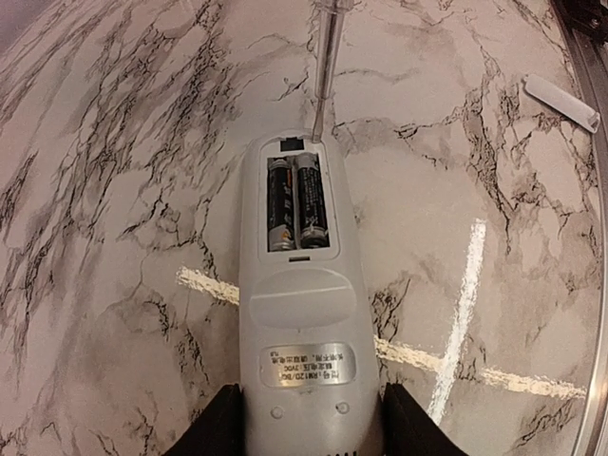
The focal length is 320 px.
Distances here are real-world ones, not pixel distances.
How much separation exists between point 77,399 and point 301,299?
0.443 ft

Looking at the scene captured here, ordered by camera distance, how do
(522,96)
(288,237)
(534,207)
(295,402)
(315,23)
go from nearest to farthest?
1. (295,402)
2. (288,237)
3. (534,207)
4. (522,96)
5. (315,23)

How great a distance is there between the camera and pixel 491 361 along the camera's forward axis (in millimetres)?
116

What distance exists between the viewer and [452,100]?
16.5 centimetres

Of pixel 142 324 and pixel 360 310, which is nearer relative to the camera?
pixel 360 310

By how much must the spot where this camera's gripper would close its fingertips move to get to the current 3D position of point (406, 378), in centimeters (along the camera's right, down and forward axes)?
(3.8, 0.5, 2.4)

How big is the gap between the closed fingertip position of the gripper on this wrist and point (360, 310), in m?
0.03

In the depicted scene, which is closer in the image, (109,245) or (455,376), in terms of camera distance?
(455,376)

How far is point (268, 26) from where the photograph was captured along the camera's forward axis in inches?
7.91

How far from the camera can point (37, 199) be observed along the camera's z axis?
0.538ft

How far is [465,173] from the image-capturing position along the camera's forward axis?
0.15m

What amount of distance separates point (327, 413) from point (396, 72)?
7.21 inches

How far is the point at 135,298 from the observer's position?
13.7cm

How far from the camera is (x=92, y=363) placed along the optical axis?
126 millimetres

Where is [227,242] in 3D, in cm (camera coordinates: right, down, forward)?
(-3.7, 0.4, 14.3)

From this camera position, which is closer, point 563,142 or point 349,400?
point 349,400

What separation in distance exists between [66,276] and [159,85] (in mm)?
138

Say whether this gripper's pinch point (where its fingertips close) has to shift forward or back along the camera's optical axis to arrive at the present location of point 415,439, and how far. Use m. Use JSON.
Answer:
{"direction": "back", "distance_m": 0.029}

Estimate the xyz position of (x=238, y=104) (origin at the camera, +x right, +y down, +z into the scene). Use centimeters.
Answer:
(-4.1, -7.6, 17.3)

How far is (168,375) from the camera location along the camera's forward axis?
12.3cm

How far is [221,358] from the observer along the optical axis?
0.12 meters

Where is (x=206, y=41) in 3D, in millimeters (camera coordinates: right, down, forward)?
(-77, -144, 201)

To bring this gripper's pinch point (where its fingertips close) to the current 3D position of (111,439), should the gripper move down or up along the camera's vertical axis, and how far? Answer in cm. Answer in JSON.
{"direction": "down", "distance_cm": 4.5}

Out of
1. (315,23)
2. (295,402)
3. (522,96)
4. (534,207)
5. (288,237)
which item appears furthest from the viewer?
(315,23)

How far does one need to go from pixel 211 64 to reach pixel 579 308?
0.860 ft

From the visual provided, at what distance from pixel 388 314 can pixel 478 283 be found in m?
0.04

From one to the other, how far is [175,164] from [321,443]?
0.15m
